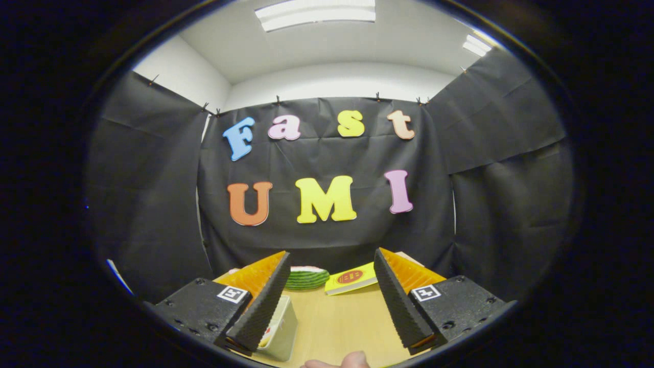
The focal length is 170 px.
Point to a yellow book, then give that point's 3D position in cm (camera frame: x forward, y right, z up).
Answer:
[351,278], at (68.0, 9.1, -47.3)

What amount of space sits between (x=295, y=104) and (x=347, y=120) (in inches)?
19.84

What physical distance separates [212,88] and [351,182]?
7.719 ft

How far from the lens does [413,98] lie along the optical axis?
1.337m

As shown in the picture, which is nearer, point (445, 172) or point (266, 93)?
point (445, 172)

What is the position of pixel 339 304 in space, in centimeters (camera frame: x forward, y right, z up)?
(54.2, 2.8, -54.6)

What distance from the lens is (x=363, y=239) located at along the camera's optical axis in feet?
3.229

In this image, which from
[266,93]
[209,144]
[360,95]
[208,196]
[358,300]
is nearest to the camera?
[358,300]

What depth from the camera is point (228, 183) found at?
1092 millimetres

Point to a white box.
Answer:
(281,326)

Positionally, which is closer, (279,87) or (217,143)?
(217,143)

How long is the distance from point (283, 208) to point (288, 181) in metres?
0.207

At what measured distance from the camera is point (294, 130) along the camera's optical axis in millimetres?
1192

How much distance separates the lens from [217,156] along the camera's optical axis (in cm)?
113.3

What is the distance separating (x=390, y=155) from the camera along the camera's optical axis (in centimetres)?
113.7

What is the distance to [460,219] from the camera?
96.2cm

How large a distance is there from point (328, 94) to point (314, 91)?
0.619 feet

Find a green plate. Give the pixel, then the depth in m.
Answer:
[306,278], 0.660 m

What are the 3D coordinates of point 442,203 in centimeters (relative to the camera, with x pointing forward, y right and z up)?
(103.9, 80.9, -10.7)

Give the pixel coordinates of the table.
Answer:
[342, 322]

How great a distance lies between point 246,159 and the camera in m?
1.140
